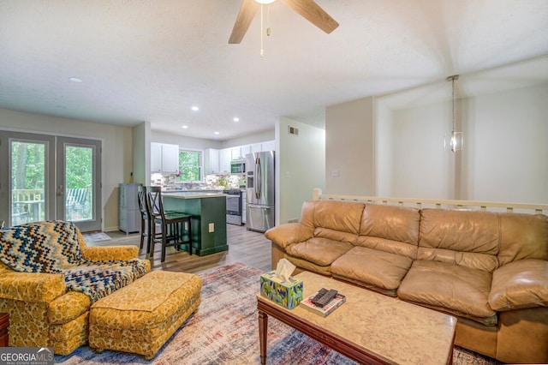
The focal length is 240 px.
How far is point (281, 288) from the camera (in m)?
1.529
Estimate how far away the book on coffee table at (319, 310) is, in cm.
145.3
